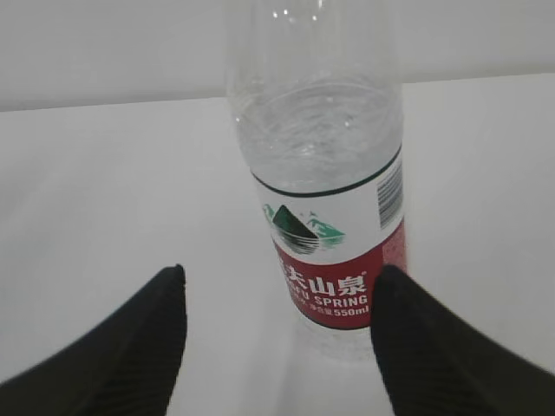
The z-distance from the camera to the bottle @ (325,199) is 5.6 inches.
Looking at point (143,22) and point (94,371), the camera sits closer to point (94,371).
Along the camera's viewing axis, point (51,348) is 10.3 inches out.
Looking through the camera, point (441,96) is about 15.0 inches away.
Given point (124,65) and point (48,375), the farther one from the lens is point (124,65).
